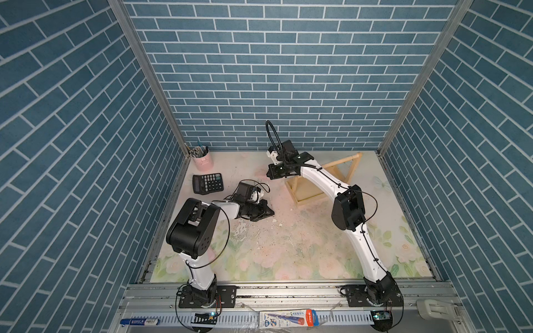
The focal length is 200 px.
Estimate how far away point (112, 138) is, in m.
0.697
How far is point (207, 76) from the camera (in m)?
0.917
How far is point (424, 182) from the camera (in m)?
0.918
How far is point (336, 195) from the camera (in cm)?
62.2
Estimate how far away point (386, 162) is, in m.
1.246
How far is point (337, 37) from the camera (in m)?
0.796
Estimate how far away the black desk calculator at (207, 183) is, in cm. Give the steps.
Real size ≈ 14.7 cm
Opposite edges: (192, 185), (222, 181)
Apparent size = √((222 − 192)² + (185 − 181)²) = 30 px
Depth = focal length × real size / apparent size = 200 × 14.7 / 30 = 98.0 cm
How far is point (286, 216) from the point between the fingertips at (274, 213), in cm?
6.5
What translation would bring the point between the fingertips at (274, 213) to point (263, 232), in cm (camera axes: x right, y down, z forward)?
-4.7, 7.9, -2.6
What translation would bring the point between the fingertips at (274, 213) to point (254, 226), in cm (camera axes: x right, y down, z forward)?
-9.1, 5.6, -0.9
